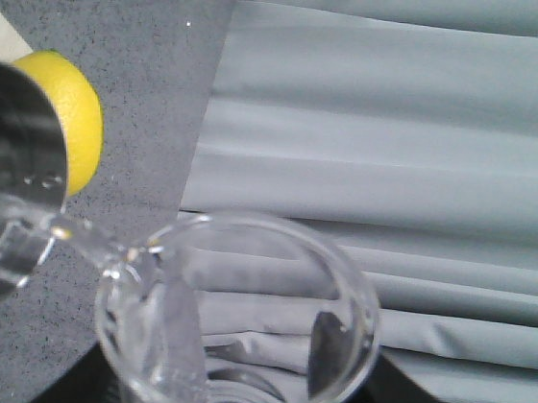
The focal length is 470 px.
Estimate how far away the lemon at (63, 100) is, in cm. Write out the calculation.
Physical span: about 7.1 cm
Edges: (43, 51), (94, 172)
Apparent span = sqrt((94 - 43)^2 + (172 - 51)^2) = 131 px
Distance from the camera = focal length * physical span / apparent span = 470 * 7.1 / 131 = 25.5 cm
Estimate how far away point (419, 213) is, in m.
0.605
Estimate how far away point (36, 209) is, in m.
0.108
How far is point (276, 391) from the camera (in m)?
0.123
